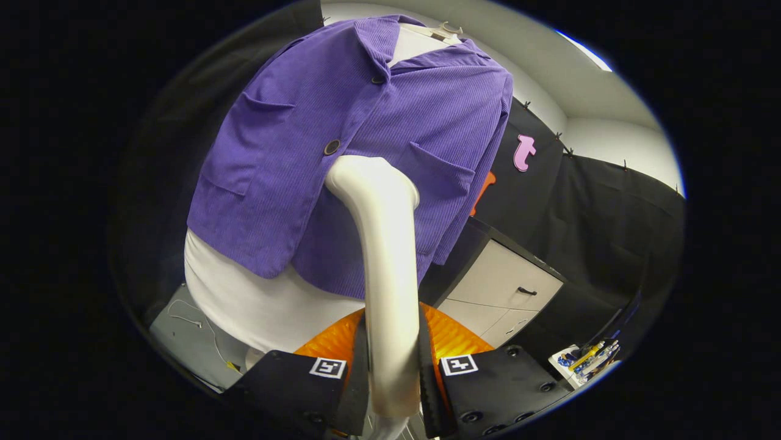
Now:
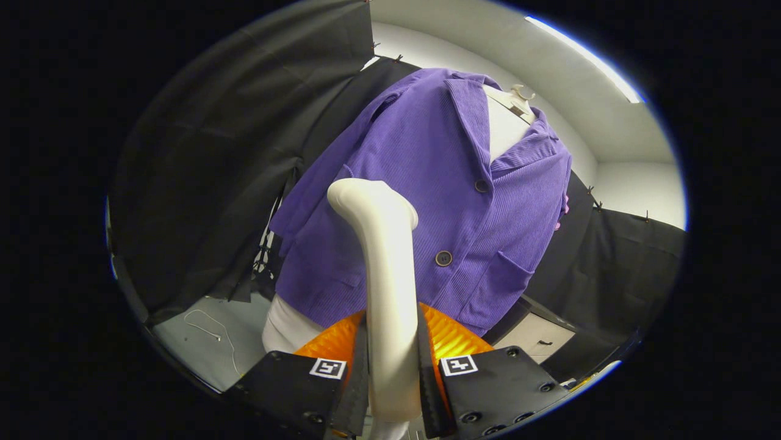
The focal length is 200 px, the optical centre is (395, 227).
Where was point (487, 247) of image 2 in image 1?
[392, 136]
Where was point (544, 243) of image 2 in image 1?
[483, 143]
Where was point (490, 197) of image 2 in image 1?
[386, 83]
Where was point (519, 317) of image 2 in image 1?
[477, 244]
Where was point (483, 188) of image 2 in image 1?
[380, 80]
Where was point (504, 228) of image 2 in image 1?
[416, 118]
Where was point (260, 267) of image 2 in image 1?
hidden
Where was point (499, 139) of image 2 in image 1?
[406, 50]
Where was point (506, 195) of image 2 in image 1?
[414, 88]
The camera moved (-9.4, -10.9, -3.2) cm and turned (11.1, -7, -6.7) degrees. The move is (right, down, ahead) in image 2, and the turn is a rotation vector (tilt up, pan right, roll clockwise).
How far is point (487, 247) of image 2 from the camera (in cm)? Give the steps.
Same point in image 1: (392, 136)
Lens distortion: too large to triangulate
Estimated depth ≈ 26.1 cm
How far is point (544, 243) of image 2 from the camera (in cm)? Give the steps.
Same point in image 1: (483, 143)
Lens distortion: too large to triangulate
Estimated depth ≈ 28.6 cm
